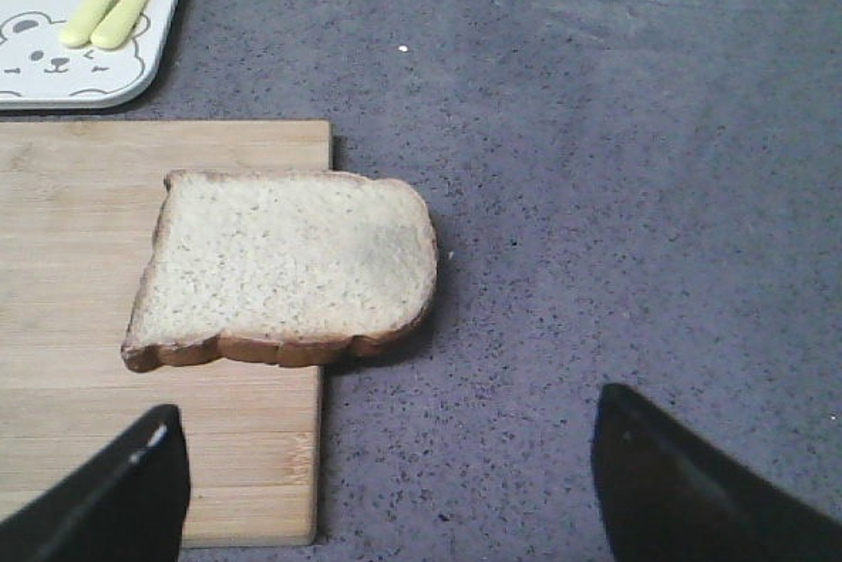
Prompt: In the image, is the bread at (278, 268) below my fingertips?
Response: No.

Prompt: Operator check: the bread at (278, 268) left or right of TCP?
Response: Confirmed: left.

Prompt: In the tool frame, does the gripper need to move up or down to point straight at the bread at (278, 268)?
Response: It's down in the gripper's frame.

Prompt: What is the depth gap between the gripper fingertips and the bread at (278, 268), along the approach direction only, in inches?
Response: Something like 8.2 inches.

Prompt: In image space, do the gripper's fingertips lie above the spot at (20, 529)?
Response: Yes.

